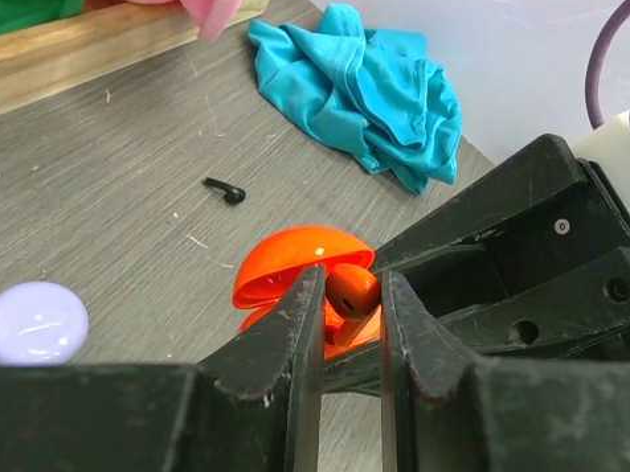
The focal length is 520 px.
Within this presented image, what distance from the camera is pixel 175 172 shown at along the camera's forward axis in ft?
1.291

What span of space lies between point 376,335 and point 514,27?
533mm

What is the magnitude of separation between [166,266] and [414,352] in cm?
28.7

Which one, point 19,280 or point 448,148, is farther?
point 448,148

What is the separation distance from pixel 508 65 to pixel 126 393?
655mm

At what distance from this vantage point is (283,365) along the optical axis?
81 millimetres

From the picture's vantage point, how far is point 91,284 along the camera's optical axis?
0.320 metres

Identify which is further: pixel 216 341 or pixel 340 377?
pixel 216 341

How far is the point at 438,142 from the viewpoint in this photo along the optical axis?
0.493 meters

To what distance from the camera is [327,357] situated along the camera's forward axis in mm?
174

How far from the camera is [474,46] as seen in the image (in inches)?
23.94

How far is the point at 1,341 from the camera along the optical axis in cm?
26.5

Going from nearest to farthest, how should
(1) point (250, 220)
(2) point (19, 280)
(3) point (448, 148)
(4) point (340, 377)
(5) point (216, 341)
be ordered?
(4) point (340, 377) → (2) point (19, 280) → (5) point (216, 341) → (1) point (250, 220) → (3) point (448, 148)

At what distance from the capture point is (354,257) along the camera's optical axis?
16.4cm

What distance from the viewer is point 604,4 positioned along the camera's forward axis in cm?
52.3

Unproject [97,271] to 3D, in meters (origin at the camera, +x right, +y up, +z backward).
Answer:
(-0.132, -0.022, -0.326)

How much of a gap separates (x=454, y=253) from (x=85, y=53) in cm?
31.1

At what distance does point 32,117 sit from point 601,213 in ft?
1.160

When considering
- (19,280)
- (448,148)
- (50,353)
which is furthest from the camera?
(448,148)

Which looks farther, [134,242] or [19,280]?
[134,242]

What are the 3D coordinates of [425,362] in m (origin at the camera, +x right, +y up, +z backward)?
(0.017, -0.020, -0.081)

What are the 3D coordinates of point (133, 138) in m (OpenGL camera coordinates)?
(-0.134, 0.073, -0.392)

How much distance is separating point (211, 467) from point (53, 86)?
1.290 ft
